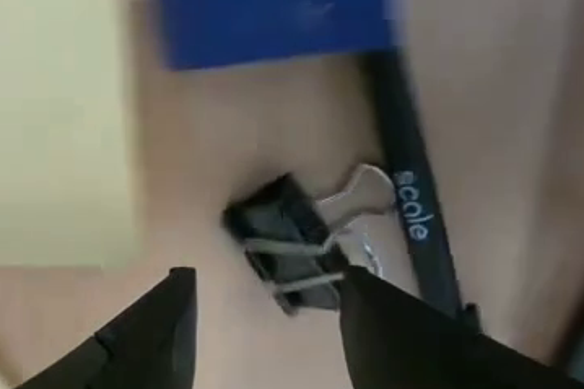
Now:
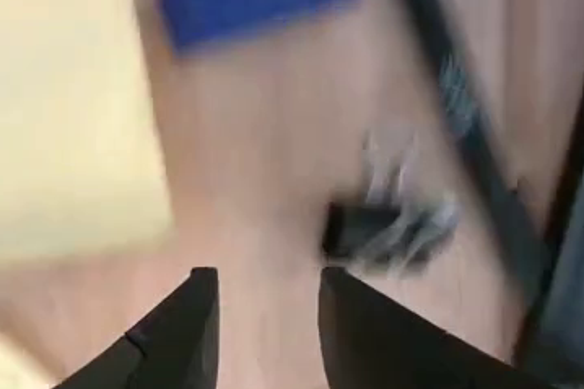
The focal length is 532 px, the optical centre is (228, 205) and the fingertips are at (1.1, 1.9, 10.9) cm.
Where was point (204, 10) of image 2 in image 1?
[202, 29]
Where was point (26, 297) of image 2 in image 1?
out of view
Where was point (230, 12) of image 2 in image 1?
[231, 39]
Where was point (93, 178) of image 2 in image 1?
[66, 185]
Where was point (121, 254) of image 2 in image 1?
[85, 266]
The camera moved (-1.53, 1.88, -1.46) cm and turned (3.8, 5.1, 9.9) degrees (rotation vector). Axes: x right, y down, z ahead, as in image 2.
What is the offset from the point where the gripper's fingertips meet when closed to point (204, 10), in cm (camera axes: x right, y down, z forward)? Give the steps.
Same point in image 1: (202, 29)
Lens distortion: small
Corrected for the turn = (202, 29) rotated by (-3.8, -5.1, -9.9) degrees = (129, 77)
Parallax in x = 129 - 204 = -75 px
Pixels from centre = 129 - 228 = -99 px
Depth = (focal length * move right - pixels from centre * move ahead) / parallax = (532 * (-1.53) - (-99) * (-1.46)) / (-75) = (-813.96 - 144.54) / (-75) = -958.5 / (-75) = 12.8 cm
Right of the camera = (x - centre x) * depth / focal length = (204 - 228) * 12.8 / 532 = -0.6 cm
Down from the camera = (y - centre y) * depth / focal length = (10 - 205) * 12.8 / 532 = -4.7 cm
From the fingertips = (right, down, depth) - fingertips = (-0.6, -4.7, 12.8) - (1.1, 1.9, 10.9) = (-1.7, -6.6, 1.9) cm
Between the fingers? no
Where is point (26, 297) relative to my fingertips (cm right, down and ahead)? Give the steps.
Same point in image 1: out of view, so can't triangulate
Depth by eye: about 14.6 cm
Right of the camera = (x - centre x) * depth / focal length = (26 - 228) * 14.6 / 532 = -5.5 cm
Down from the camera = (y - centre y) * depth / focal length = (297 - 205) * 14.6 / 532 = 2.5 cm
From the fingertips = (right, down, depth) - fingertips = (-5.5, 2.5, 14.6) - (1.1, 1.9, 10.9) = (-6.6, 0.6, 3.7) cm
Between the fingers? no
